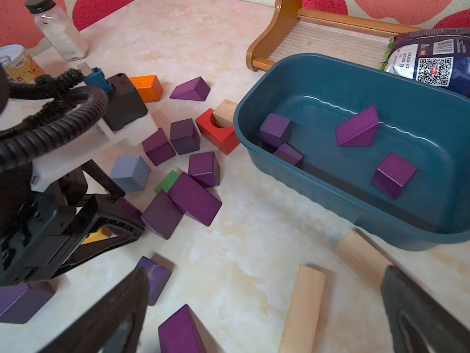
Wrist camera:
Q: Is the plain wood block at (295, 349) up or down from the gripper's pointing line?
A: Down.
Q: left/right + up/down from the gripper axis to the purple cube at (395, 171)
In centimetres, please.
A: 13.4 cm right, 4.6 cm down.
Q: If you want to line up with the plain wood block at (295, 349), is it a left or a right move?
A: Right.
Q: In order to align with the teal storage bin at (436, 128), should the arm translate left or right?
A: Right.
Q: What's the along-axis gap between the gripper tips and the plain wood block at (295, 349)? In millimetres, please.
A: About 38 mm.
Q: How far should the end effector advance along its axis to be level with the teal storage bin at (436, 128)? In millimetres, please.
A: About 196 mm.
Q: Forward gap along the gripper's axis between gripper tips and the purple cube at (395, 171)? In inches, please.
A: About 5.7 in.
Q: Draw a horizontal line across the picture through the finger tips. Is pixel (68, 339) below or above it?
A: Below.
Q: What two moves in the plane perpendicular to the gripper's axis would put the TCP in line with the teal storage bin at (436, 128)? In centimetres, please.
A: 20.0 cm right, 2.3 cm down.
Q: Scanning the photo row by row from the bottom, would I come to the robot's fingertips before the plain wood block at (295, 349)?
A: No.
